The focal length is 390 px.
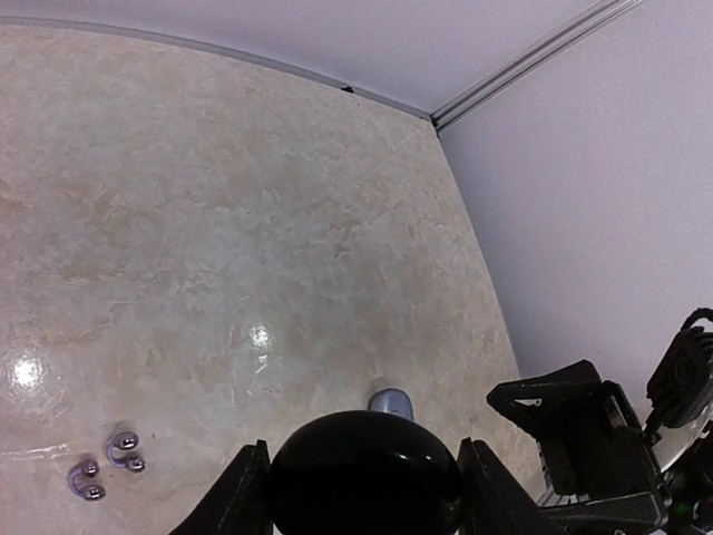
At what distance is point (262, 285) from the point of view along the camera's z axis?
13.85 inches

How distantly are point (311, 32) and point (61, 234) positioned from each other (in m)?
0.409

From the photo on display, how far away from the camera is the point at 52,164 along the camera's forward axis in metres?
0.250

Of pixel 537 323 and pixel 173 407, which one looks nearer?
pixel 173 407

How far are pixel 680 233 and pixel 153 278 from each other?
0.687 meters

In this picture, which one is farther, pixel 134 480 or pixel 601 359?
pixel 601 359

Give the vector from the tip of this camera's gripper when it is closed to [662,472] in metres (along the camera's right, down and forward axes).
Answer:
(0.181, 0.071, 0.069)

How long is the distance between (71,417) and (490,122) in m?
0.774

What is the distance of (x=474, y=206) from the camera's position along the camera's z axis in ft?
2.431

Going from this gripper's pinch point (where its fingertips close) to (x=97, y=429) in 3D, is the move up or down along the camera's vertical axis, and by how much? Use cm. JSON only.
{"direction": "down", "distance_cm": 6.2}

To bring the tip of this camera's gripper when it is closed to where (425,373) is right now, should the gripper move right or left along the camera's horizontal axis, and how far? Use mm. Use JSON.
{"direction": "right", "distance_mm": 78}

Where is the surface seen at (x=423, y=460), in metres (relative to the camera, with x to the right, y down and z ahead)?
(0.014, 0.041, 0.076)

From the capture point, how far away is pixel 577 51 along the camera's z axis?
21.85 inches

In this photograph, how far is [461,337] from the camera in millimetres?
527

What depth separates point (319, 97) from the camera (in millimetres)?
510

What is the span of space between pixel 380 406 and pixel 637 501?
0.844 ft

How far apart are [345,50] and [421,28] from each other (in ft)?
0.393

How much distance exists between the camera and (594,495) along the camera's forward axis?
17.8 centimetres

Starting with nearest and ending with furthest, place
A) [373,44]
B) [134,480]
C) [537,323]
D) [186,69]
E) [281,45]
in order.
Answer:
1. [134,480]
2. [186,69]
3. [281,45]
4. [373,44]
5. [537,323]

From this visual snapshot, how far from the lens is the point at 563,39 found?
0.550m

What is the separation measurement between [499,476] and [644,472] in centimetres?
17.2

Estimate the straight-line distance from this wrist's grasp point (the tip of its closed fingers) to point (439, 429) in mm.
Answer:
380

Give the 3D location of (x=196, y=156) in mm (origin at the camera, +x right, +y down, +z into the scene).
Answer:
(-157, -108, 351)

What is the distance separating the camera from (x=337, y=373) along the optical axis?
0.371 m

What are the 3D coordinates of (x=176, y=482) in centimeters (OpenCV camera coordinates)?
(-13.3, 15.7, 23.9)

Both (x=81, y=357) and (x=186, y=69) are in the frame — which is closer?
(x=81, y=357)

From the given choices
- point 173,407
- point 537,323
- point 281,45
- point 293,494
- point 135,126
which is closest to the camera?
point 293,494
